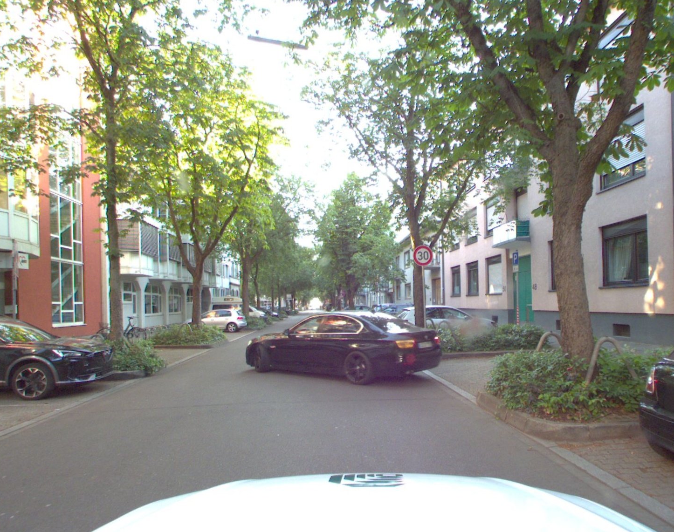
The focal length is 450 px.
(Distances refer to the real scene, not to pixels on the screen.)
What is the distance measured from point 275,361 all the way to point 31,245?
36.0ft

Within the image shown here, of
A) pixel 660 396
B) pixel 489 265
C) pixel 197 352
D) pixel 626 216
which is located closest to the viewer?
pixel 660 396

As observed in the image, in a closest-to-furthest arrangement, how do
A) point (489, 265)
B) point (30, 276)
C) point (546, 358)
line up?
1. point (546, 358)
2. point (30, 276)
3. point (489, 265)

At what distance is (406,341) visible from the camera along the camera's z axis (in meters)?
8.44

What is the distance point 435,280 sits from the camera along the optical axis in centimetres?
3564

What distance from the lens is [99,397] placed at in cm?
857

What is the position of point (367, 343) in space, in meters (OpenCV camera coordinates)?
(0.63, 1.50, 8.63)

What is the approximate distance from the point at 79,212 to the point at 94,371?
1598 centimetres

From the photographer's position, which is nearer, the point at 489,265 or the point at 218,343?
the point at 218,343

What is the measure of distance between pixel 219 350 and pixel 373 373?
996 centimetres

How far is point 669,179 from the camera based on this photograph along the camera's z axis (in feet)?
37.2

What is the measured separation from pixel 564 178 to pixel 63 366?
8.83 m

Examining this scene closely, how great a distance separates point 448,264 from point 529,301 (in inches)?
448

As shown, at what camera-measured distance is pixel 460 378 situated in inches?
351

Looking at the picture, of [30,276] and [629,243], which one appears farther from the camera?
[30,276]

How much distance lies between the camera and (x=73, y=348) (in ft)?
28.6

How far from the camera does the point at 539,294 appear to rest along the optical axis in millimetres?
17924

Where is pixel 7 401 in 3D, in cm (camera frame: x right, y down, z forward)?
(-583, 241, 821)

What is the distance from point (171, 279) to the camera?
1210 inches

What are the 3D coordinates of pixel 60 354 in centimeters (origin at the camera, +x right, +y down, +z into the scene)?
(-504, 162, 848)

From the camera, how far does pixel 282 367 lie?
33.6ft

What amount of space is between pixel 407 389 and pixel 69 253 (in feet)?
71.3

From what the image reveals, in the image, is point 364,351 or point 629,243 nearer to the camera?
point 364,351
